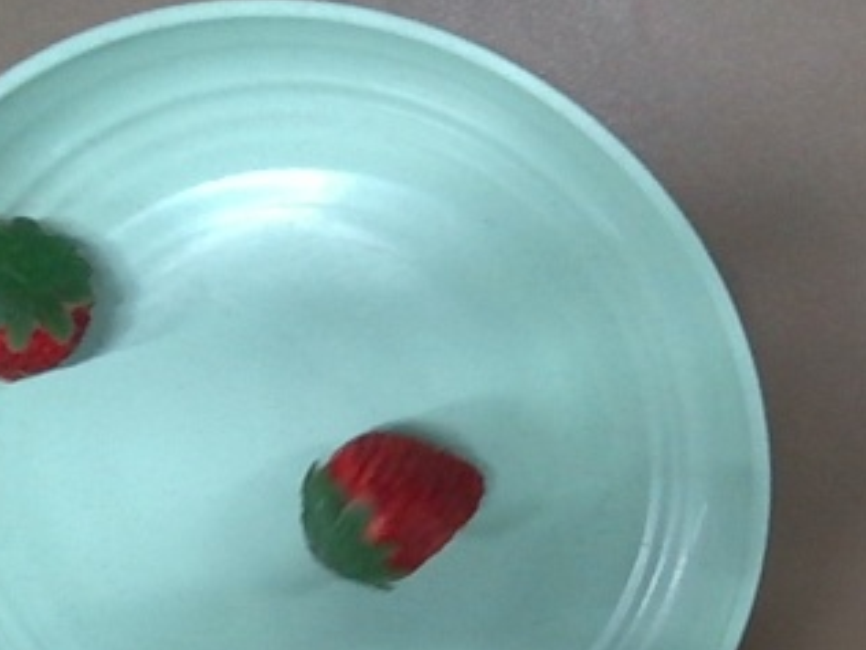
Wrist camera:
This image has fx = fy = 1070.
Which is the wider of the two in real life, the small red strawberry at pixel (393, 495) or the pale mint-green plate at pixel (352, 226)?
The pale mint-green plate.

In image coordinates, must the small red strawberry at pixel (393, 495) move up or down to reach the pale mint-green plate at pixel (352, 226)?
Up.

